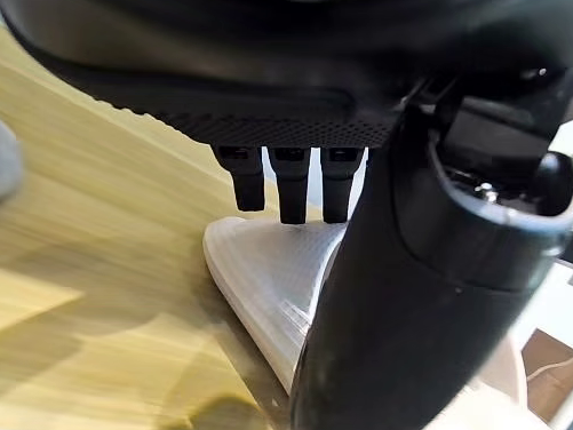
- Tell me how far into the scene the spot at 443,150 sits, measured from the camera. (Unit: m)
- 0.060m.
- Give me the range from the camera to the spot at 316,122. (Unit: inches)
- 2.7in.
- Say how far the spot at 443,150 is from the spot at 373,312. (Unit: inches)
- 1.5in.
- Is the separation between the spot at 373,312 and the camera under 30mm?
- Nope.
